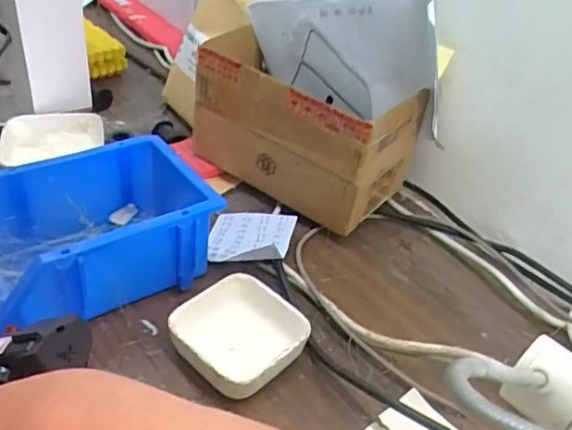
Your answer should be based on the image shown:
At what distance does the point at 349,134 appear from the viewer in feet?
1.586

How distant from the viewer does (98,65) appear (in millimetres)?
768

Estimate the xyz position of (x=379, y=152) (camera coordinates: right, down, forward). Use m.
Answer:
(0.082, -0.055, 0.503)

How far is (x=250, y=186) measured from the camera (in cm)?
59.4

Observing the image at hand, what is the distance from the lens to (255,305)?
447 millimetres

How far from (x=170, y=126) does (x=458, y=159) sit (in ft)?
1.048

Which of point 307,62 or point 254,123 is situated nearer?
point 254,123

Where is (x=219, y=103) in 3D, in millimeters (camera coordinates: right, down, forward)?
(-65, -110, 566)

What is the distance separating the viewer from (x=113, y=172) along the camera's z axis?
0.501 meters

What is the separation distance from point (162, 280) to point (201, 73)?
219 mm

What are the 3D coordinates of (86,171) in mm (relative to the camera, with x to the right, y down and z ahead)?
(-170, -37, 488)

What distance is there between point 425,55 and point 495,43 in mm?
69

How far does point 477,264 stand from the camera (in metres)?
0.560

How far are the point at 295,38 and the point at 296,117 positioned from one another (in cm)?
11.3

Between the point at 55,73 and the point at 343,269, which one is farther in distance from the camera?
the point at 55,73

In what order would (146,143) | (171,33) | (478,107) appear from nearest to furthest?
(146,143), (478,107), (171,33)

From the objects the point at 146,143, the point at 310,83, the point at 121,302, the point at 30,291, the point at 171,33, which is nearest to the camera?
the point at 30,291

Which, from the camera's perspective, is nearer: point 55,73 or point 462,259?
point 462,259

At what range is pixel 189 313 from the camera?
427mm

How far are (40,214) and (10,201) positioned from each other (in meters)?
0.025

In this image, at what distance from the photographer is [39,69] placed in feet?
3.566

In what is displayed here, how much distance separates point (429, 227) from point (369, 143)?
5.53 inches

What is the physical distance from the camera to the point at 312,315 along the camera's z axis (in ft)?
1.551
